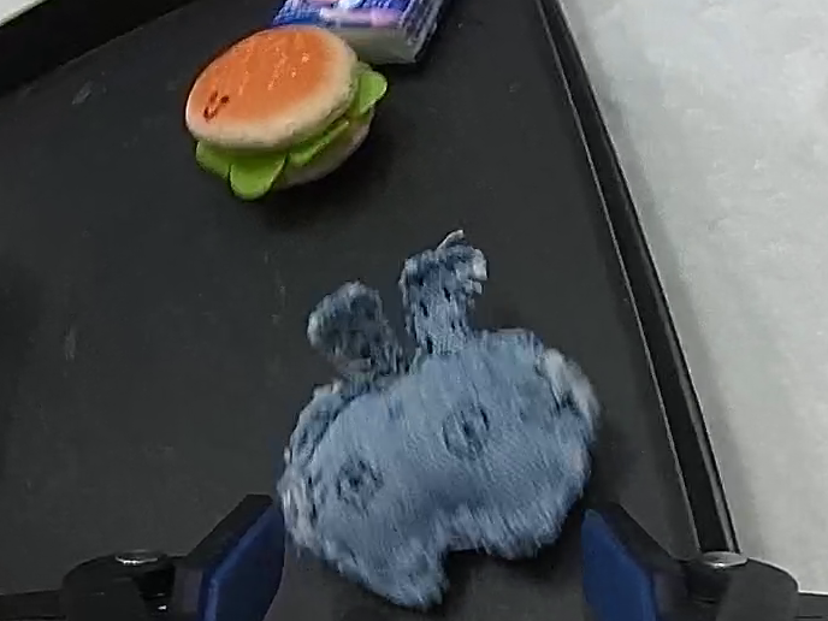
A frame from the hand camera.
I need the width of the burger toy near (x=284, y=102). [mm] Roughly is fine. -> Roughly 47mm.
Range to the burger toy near (x=284, y=102)? [mm] Roughly is fine. -> Roughly 213mm.
